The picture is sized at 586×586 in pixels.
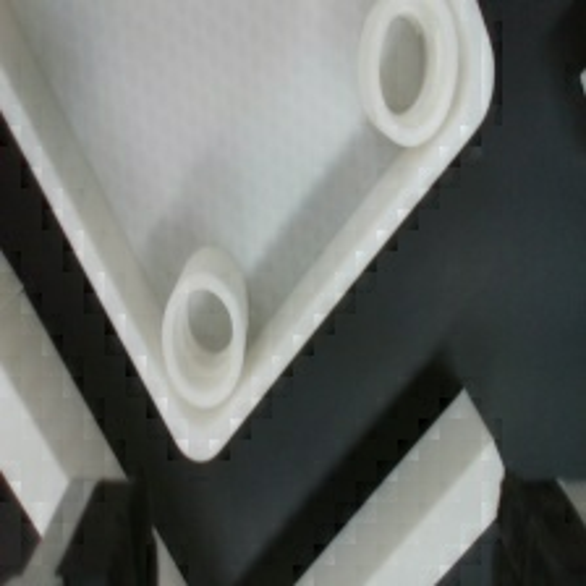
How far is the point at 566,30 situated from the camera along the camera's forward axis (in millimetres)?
185

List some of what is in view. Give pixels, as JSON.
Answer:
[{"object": "white band", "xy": [485, 451]}]

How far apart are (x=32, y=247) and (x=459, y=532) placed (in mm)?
205

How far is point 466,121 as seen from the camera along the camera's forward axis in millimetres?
161

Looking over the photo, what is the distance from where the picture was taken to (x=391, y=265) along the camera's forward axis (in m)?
0.198

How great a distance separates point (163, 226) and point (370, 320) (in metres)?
0.100

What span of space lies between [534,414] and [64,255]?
0.770ft

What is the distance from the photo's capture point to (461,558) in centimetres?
22.6

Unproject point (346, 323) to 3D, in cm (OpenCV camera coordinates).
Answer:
(2.4, 1.0, 20.1)

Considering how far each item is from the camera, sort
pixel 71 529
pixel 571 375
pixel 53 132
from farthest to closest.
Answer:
pixel 571 375
pixel 53 132
pixel 71 529

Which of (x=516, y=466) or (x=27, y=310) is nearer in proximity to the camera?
(x=27, y=310)

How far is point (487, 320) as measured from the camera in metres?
0.205

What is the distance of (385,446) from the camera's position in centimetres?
21.3

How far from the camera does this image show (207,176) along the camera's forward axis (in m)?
0.185

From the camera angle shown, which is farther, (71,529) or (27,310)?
(27,310)

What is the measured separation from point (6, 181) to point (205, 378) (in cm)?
10.0

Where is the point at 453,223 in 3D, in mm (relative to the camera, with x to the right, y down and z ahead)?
(74, -17, 196)

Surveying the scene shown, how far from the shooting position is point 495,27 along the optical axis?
0.183 m
